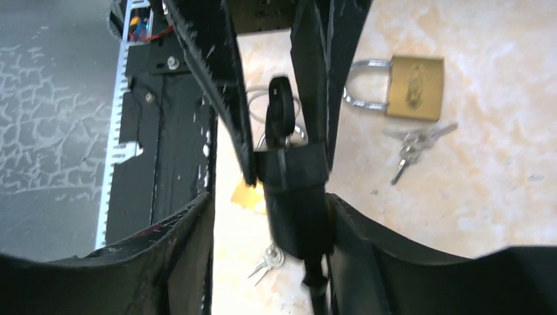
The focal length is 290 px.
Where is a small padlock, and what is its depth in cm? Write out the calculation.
Location: (416, 84)
Endpoints: (391, 116), (397, 55)
Apparent size = sqrt((397 - 391)**2 + (116 - 55)**2) = 61 px
True size ~ 6.5 cm
Depth = focal length * true size / apparent size = 290 * 6.5 / 61 = 30.9 cm
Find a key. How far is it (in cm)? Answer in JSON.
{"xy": [271, 260], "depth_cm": 28.0}
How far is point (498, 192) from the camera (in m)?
0.26
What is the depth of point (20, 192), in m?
0.34
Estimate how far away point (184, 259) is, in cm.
9.0
